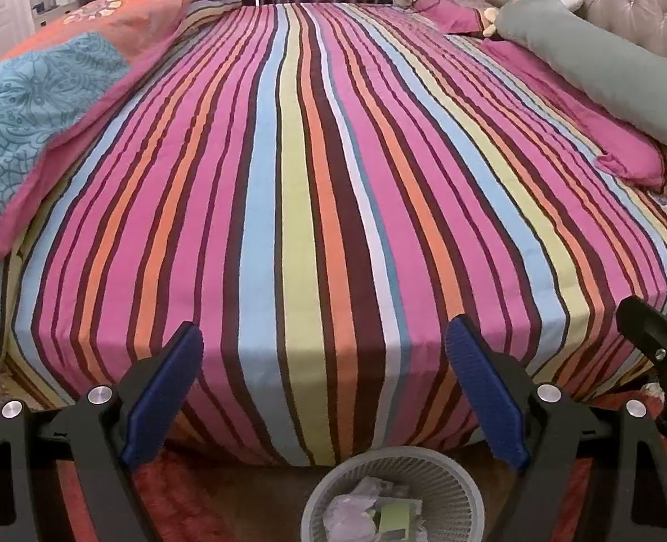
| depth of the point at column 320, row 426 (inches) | 13.4 |
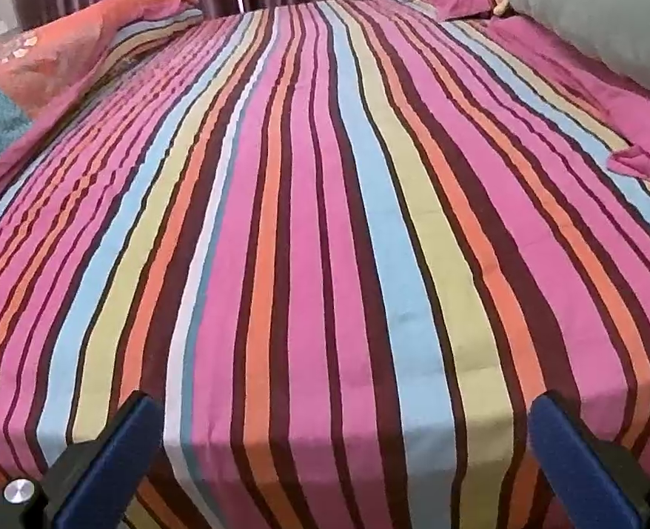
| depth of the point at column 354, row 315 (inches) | 12.2 |
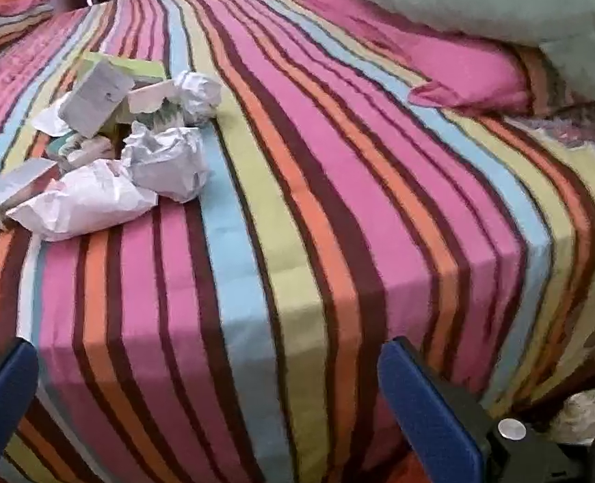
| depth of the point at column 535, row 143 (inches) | 16.2 |
